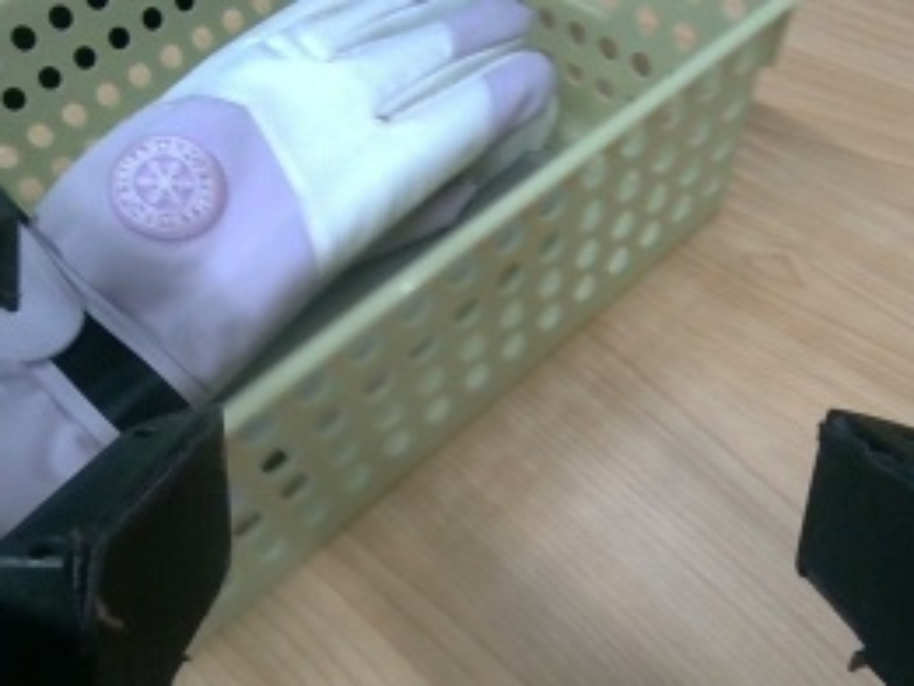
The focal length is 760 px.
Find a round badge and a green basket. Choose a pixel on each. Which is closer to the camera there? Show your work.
Round badge: pixel (166, 173), depth ≈ 20.5 cm
Green basket: pixel (15, 78), depth ≈ 27.3 cm
Comparison: 20.5 < 27.3
Closer to the camera: round badge
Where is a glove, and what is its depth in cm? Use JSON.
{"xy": [323, 141], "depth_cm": 20.8}
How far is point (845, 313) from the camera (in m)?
0.240
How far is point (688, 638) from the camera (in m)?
0.197
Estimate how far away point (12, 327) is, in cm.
18.4
